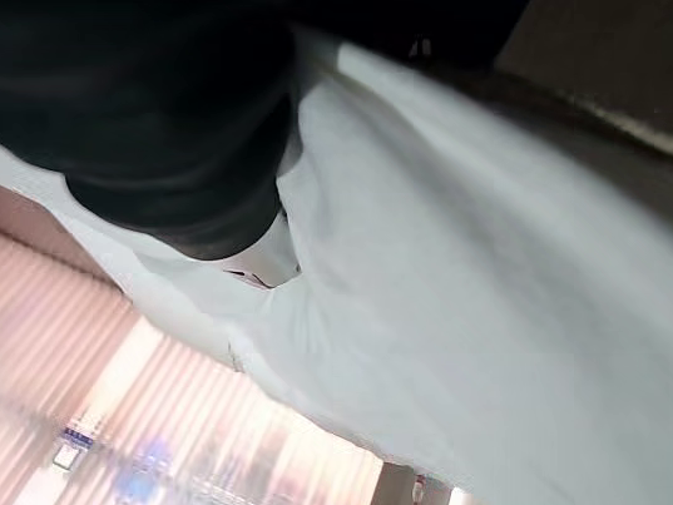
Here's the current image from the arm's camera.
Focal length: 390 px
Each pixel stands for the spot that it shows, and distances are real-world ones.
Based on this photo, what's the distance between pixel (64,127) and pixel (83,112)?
1.0 centimetres or so.

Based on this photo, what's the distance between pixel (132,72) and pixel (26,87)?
3.0 centimetres or so.

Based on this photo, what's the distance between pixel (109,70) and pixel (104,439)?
170.3 centimetres or so.

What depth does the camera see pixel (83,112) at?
9.4 centimetres or so.

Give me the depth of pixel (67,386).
It's roughly 144.9 centimetres from the lens.

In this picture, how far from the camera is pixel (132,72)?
The depth is 8.6 centimetres.

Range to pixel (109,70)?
Its depth is about 8.5 centimetres.

